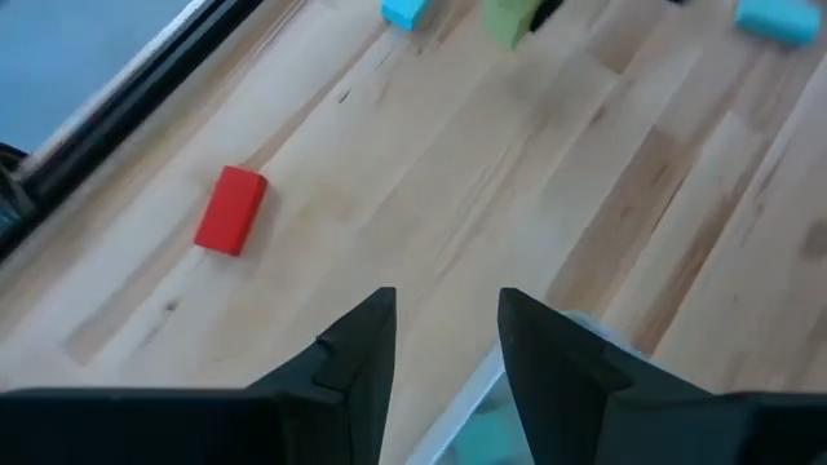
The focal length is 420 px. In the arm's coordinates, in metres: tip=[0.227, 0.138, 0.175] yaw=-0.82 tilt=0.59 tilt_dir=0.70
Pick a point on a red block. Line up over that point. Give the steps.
Red block: at (231, 211)
Spot straight below the gripper: (423, 329)
Gap right in the picture ≈ -0.131 m
Gap up in the picture ≈ 0.078 m
Picture right, in the arm's axes = (cos(yaw), sin(yaw)) = (cos(-0.82), sin(-0.82)) = (0.682, -0.731)
Picture up, in the arm's axes = (-sin(yaw), cos(yaw)) = (0.731, 0.682)
Move = gap right × picture right + gap up × picture up = -0.131 × (0.682, -0.731) + 0.078 × (0.731, 0.682) = (-0.032, 0.149) m
Goal = tip + move = (0.227, 0.138) + (-0.032, 0.149) = (0.195, 0.287) m
Length of the move = √((-0.032)² + 0.149²) = 0.152 m
Already lined up (within 0.02 m)? 0.152 ≥ 0.02, so no
